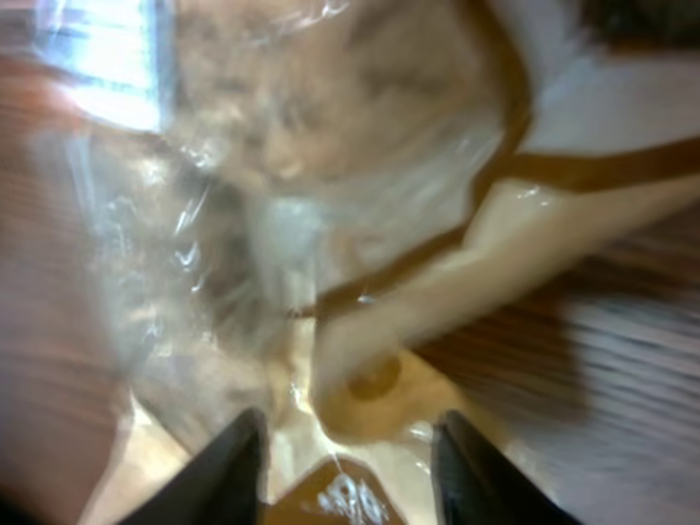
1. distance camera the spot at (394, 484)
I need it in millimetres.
It's roughly 149 millimetres from the lens.
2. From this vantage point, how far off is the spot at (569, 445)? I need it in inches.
Roughly 4.8 inches from the viewpoint.
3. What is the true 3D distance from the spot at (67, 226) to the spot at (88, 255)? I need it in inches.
About 0.5 inches apart.
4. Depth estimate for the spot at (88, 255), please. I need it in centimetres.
Roughly 18.5 centimetres from the viewpoint.
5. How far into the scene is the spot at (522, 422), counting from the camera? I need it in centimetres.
I'd estimate 12.4 centimetres.
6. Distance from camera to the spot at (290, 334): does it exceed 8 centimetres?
yes
